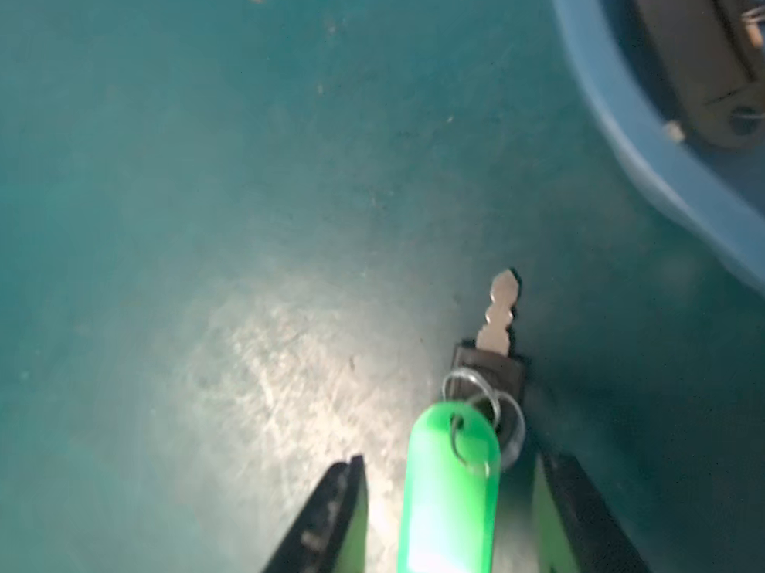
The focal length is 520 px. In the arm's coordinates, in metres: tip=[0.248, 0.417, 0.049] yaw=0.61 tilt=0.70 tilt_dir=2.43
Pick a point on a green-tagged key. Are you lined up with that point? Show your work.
Green-tagged key: pixel (447, 534)
Where the gripper would land if lowered straight down: (476, 484)
Gap right in the image: about -0.006 m
Gap up in the image: about -0.009 m
Image right, in the arm's axes = (cos(yaw), sin(yaw)) = (cos(0.61), sin(0.61)) = (0.820, 0.573)
Image up, in the arm's axes = (-sin(yaw), cos(yaw)) = (-0.573, 0.820)
Move = gap right * image right + gap up * image up = -0.006 * (0.820, 0.573) + (-0.009) * (-0.573, 0.820) = (0.000, -0.011) m
Goal = tip + move = (0.248, 0.417) + (0.000, -0.011) = (0.248, 0.406) m
Length of the move = sqrt(0.000^2 + (-0.011)^2) = 0.011 m
Lined up (within 0.02 m)? 0.011 < 0.02, so yes
